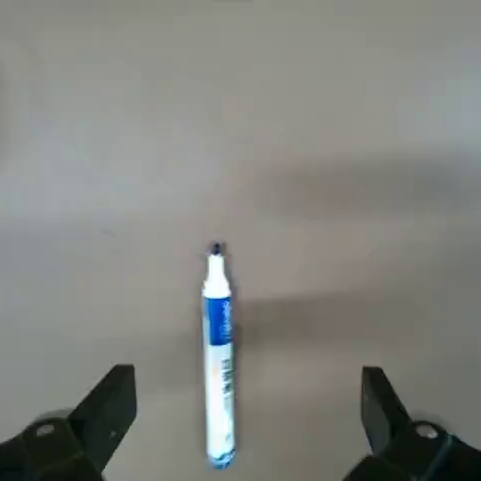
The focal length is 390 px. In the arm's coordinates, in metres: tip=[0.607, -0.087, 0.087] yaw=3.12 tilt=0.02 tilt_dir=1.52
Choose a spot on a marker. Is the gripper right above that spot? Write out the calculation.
Marker: pixel (218, 371)
Spot straight below the gripper: (260, 307)
Gap right in the picture ≈ -0.025 m
Gap up in the picture ≈ -0.036 m
Picture right, in the arm's axes = (cos(yaw), sin(yaw)) = (cos(3.12), sin(3.12)) = (-1.000, 0.022)
Picture up, in the arm's axes = (-sin(yaw), cos(yaw)) = (-0.022, -1.000)
Move = gap right * picture right + gap up * picture up = -0.025 * (-1.000, 0.022) + (-0.036) * (-0.022, -1.000) = (0.026, 0.035) m
New position = tip + move = (0.607, -0.087) + (0.026, 0.035) = (0.633, -0.052) m
Distance to move = sqrt(0.026^2 + 0.035^2) = 0.044 m
Lined up (within 0.02 m)? 0.044 >= 0.02, so no
